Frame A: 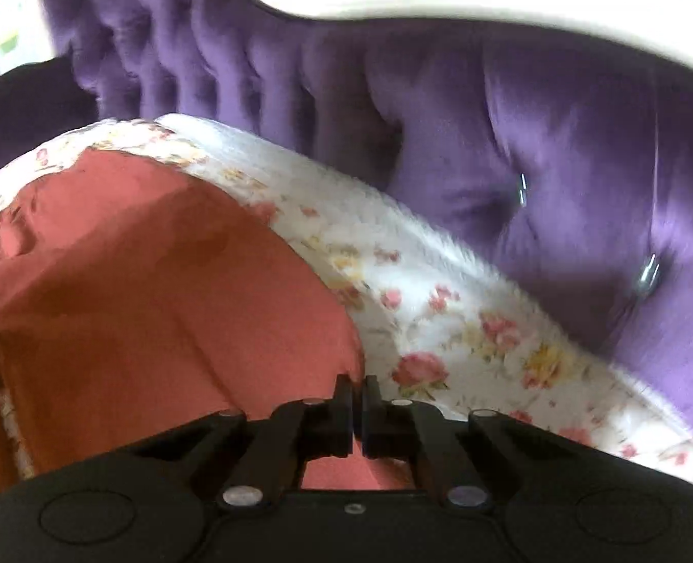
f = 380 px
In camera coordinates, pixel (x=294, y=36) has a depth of 30.7 centimeters.
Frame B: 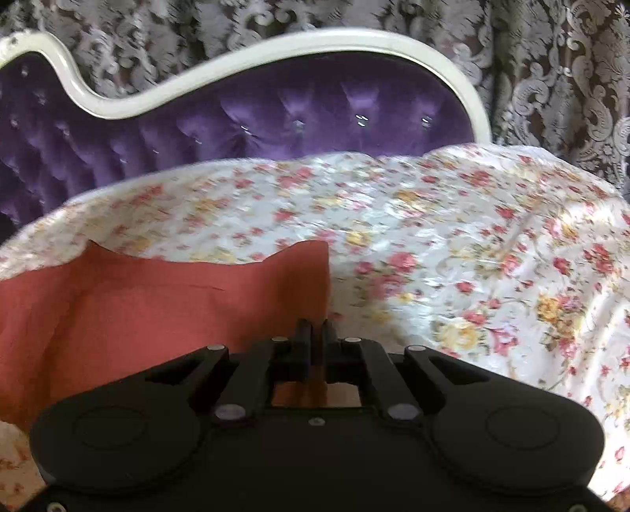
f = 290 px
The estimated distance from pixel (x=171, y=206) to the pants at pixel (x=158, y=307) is 22.9 centimeters.
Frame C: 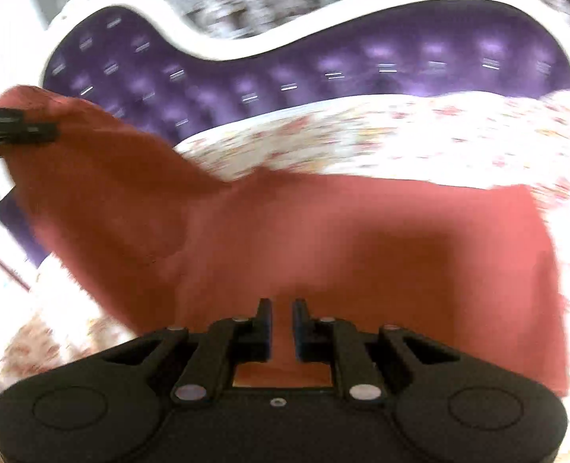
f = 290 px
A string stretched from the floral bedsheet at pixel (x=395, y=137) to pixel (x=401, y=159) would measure 5.7 centimeters.
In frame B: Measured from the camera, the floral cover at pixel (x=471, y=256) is 23.9 centimeters away.
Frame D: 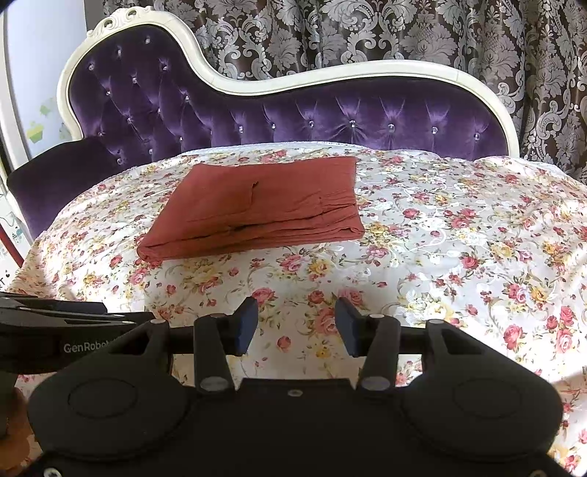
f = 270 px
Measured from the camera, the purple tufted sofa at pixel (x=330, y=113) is 58.1 centimeters away.
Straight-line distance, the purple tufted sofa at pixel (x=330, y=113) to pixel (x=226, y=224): 40.8 centimeters.
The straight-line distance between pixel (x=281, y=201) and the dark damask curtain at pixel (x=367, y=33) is 47.7 centimeters.
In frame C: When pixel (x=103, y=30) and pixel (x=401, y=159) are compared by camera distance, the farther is pixel (x=103, y=30).
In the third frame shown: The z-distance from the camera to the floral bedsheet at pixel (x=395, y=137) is 35.5 centimeters.
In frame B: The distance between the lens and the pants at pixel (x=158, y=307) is 19.7 centimeters.
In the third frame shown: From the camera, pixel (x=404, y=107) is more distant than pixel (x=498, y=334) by 26.5 centimeters.
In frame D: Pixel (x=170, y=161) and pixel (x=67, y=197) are 33.1 centimeters apart.
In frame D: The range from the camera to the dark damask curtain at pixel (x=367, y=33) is 48.0 centimeters.
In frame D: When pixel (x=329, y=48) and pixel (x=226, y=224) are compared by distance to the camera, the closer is pixel (x=226, y=224).
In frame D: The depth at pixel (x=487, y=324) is 20.3 centimeters.
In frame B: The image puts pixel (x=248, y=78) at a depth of 40.5 centimeters.
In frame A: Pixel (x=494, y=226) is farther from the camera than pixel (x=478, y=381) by 5.6 centimeters.
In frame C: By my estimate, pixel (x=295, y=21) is 47.2 centimeters from the camera.
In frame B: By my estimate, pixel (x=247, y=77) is 40.5 centimeters from the camera.
